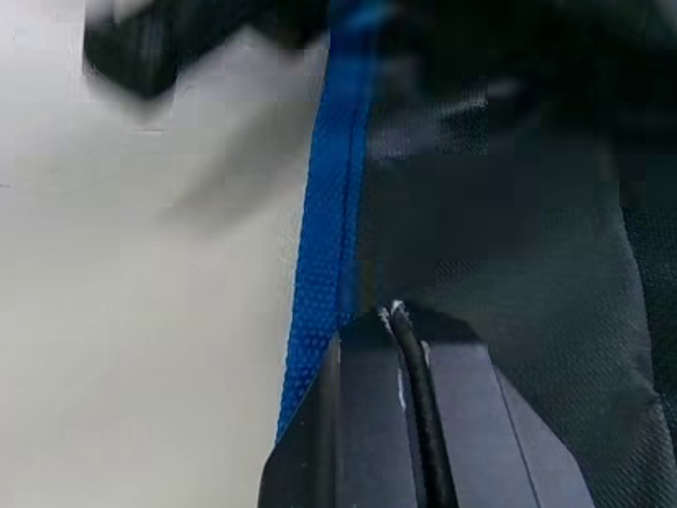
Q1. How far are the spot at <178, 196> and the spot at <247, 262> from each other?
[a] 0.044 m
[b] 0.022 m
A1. [b] 0.022 m

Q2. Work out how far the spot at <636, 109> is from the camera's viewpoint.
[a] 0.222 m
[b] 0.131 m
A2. [b] 0.131 m

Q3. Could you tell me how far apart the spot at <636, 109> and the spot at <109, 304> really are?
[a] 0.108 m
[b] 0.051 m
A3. [a] 0.108 m

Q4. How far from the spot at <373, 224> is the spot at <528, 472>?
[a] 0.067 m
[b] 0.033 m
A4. [a] 0.067 m

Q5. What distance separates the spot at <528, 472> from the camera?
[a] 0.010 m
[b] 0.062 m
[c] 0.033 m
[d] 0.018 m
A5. [b] 0.062 m

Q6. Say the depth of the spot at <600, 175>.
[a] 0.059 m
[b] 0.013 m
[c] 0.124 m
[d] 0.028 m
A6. [c] 0.124 m

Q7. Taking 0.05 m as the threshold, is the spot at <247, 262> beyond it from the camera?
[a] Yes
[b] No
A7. [a] Yes

